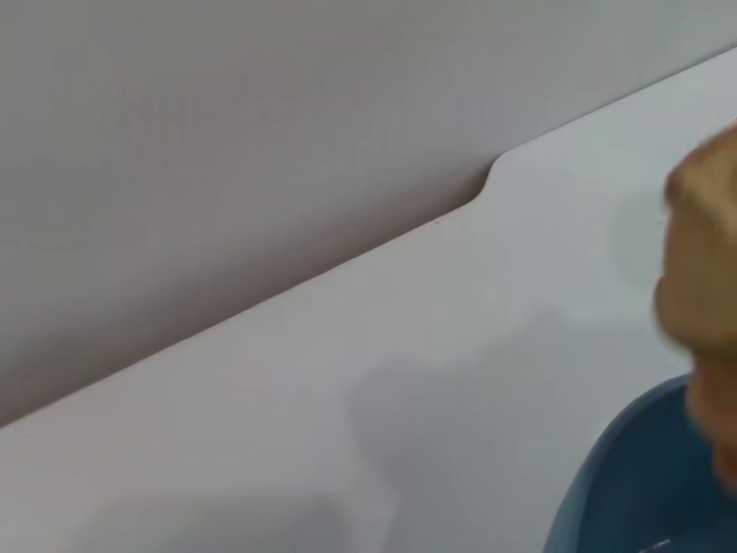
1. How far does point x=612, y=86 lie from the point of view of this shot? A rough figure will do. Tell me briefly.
The z-distance from the camera to point x=612, y=86 is 49 cm.
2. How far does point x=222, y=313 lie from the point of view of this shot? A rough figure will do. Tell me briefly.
The z-distance from the camera to point x=222, y=313 is 38 cm.
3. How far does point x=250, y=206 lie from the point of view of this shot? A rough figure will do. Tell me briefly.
The z-distance from the camera to point x=250, y=206 is 34 cm.
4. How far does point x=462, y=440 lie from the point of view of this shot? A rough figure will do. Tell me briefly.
The z-distance from the camera to point x=462, y=440 is 32 cm.
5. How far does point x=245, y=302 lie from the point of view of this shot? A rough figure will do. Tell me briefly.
The z-distance from the camera to point x=245, y=302 is 39 cm.
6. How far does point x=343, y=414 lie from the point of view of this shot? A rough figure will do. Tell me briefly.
The z-distance from the camera to point x=343, y=414 is 32 cm.
